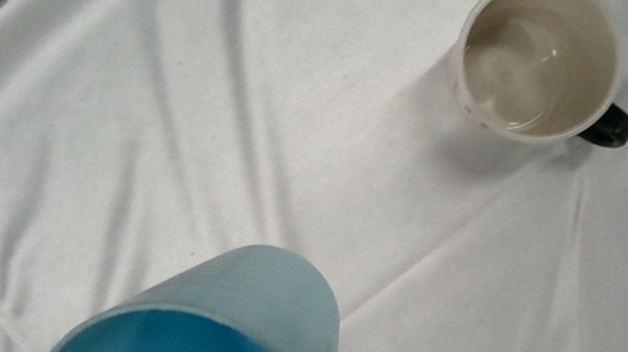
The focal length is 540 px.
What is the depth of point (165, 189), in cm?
40.8
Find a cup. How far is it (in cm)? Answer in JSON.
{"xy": [535, 49], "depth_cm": 38.0}
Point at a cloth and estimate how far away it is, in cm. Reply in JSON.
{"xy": [213, 77], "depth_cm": 39.7}
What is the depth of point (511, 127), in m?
0.39
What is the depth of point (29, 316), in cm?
42.3
